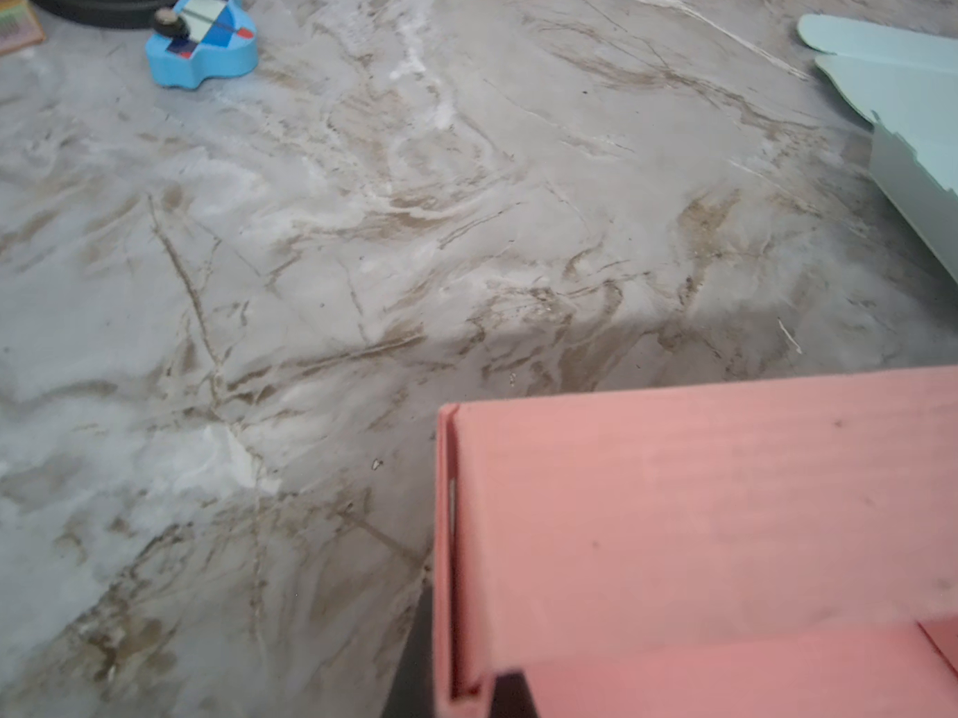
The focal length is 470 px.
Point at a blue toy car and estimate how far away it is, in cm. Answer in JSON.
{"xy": [203, 43], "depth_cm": 23.7}
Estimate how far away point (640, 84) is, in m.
0.311
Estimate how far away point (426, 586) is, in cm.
15.5
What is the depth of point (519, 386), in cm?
19.5
